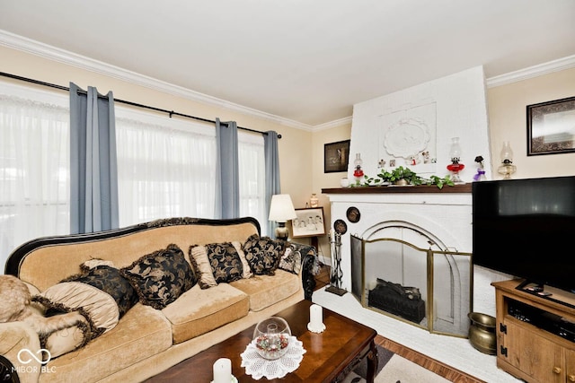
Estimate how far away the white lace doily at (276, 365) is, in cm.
122.1
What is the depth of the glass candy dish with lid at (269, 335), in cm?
128.1
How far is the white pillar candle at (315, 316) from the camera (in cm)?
151.4
